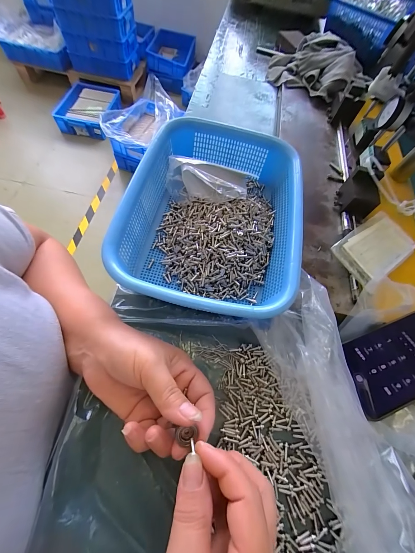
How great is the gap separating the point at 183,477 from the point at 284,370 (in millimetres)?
154

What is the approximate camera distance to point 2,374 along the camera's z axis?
0.161m

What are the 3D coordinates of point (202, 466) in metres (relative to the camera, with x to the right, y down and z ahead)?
(-0.003, 0.131, 0.159)

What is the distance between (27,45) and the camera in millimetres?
1708

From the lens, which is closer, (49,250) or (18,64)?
(49,250)

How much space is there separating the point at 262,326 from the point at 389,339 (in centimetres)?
15.2

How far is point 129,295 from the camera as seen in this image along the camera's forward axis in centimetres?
28.6

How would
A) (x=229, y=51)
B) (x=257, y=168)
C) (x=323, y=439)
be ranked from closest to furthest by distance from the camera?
(x=323, y=439) < (x=257, y=168) < (x=229, y=51)

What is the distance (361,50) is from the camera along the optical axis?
2.099ft

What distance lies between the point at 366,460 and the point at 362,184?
1.097 feet

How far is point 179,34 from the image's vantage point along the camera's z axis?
173.9 cm

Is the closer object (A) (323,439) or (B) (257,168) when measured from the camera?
(A) (323,439)

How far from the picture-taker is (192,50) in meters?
1.708

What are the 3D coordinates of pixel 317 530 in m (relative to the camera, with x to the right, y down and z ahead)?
(0.099, 0.230, 0.208)

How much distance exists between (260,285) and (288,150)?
0.200m

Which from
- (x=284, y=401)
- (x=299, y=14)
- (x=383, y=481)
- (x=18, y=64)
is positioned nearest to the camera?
(x=383, y=481)

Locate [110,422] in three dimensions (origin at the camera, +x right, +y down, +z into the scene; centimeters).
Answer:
(-9.5, 14.3, 22.6)

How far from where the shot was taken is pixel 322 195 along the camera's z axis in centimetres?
37.7

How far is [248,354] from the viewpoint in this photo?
27.0cm

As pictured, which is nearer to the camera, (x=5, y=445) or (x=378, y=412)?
(x=5, y=445)

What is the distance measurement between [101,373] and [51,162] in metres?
1.914

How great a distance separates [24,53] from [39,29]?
0.699 ft

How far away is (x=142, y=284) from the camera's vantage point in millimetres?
221
